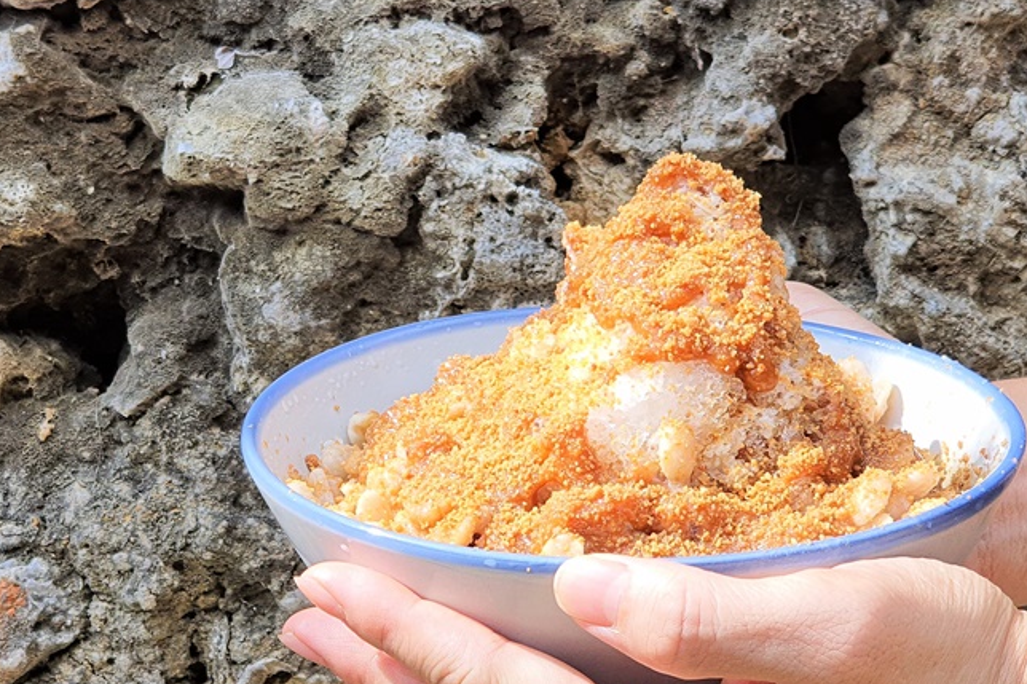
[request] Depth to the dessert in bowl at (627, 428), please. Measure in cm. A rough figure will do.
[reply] Its depth is about 45 centimeters.
